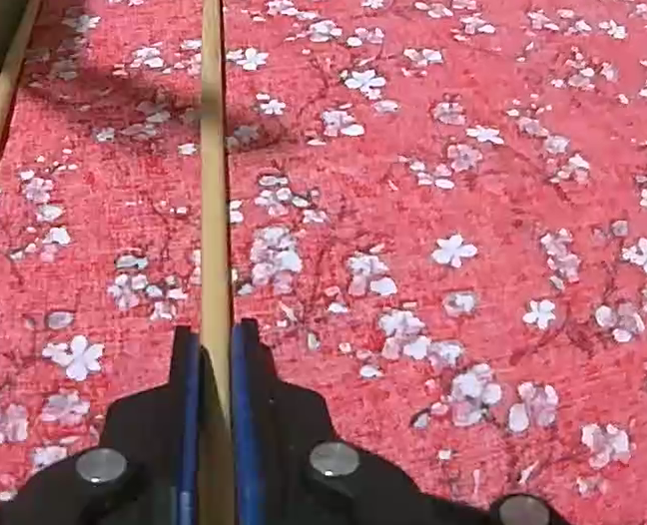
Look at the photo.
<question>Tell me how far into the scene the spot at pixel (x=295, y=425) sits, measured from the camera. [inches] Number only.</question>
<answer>3.6</answer>
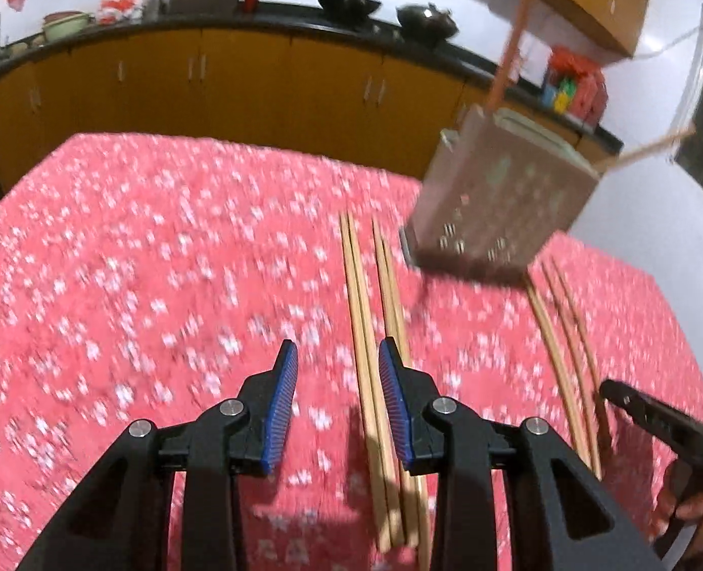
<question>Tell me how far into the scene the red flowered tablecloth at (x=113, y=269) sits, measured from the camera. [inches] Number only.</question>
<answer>7.1</answer>
